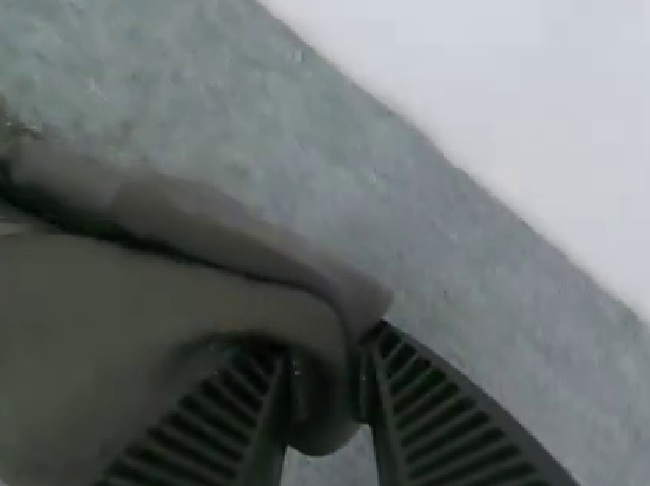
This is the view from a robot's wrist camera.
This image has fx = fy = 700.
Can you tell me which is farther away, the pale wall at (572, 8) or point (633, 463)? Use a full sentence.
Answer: Given the pale wall at (572, 8) and point (633, 463), the farther one from the lens is point (633, 463).
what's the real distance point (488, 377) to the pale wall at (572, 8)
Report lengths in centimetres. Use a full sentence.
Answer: Point (488, 377) and the pale wall at (572, 8) are 20.8 cm apart.
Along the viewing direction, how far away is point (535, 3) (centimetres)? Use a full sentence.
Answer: From the look of it, point (535, 3) is 32.9 cm from the camera.
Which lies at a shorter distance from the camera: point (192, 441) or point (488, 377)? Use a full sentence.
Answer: In the comparison between point (192, 441) and point (488, 377), the closer to the camera is point (192, 441).
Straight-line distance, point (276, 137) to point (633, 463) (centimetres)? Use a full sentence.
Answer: Going straight from point (276, 137) to point (633, 463) covers 30.2 cm.
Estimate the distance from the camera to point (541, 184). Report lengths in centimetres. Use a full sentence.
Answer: Point (541, 184) appears at a camera distance of 42.0 cm.
